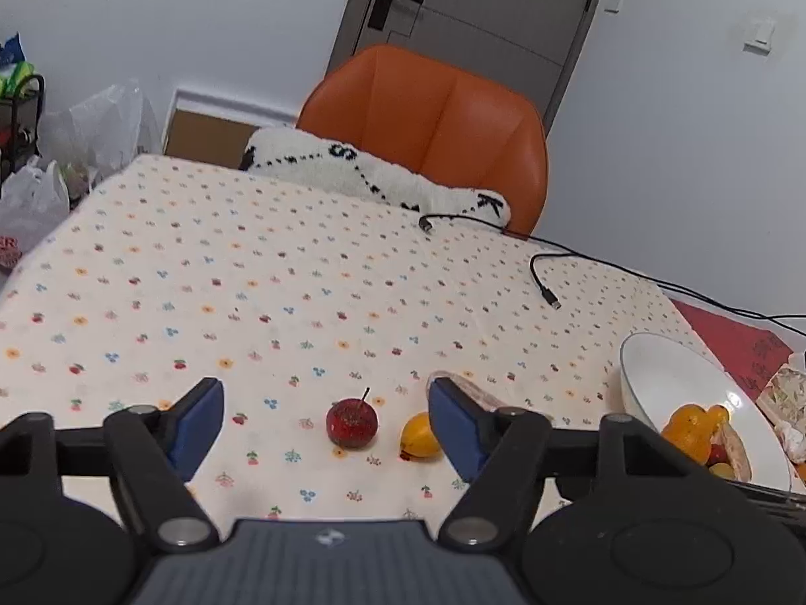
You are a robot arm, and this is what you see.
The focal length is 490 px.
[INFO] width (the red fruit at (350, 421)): 2.6 centimetres.
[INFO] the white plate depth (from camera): 36.0 centimetres.
